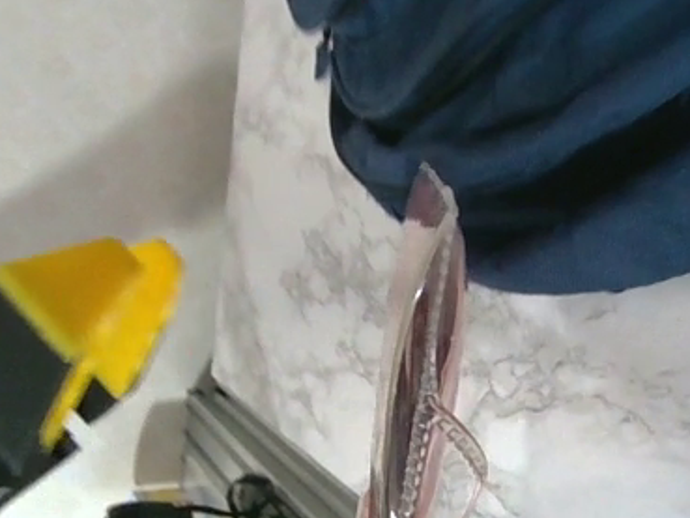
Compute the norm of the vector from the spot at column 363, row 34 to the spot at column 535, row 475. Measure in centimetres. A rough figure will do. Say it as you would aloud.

Nineteen centimetres

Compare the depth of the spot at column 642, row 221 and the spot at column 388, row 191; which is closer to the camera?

The spot at column 642, row 221

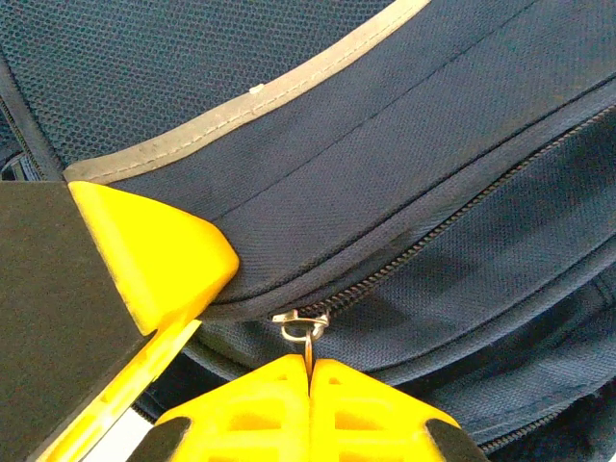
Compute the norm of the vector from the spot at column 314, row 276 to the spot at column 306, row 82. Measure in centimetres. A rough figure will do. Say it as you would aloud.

Six centimetres

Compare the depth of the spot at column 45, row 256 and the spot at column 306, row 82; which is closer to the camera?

The spot at column 45, row 256

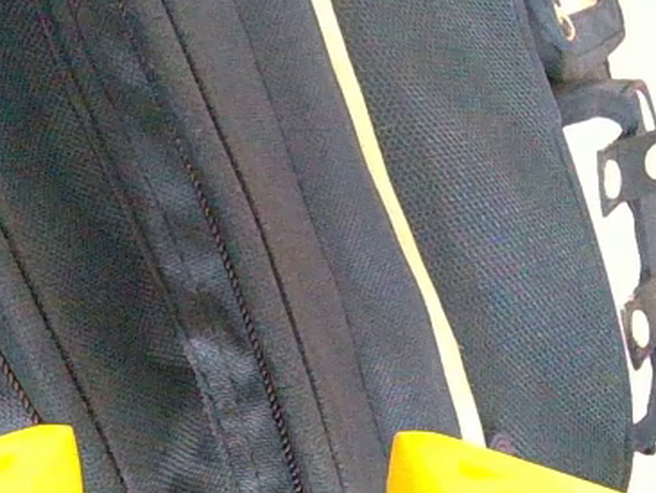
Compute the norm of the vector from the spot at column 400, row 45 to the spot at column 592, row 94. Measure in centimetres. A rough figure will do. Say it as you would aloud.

Eleven centimetres

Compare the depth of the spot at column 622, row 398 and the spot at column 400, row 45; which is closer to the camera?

The spot at column 400, row 45

